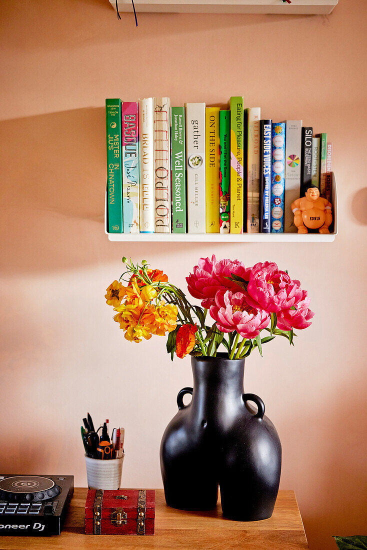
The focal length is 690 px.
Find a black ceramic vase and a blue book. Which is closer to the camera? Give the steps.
Black ceramic vase: pixel (222, 446), depth ≈ 122.2 cm
Blue book: pixel (264, 174), depth ≈ 140.2 cm
Comparison: 122.2 < 140.2
Closer to the camera: black ceramic vase
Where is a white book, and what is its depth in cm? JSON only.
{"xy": [162, 166], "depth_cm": 141.2}
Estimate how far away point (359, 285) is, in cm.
150.3
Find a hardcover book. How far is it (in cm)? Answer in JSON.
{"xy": [237, 165], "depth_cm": 140.6}
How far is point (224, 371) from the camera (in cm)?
123.3
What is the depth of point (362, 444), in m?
1.51
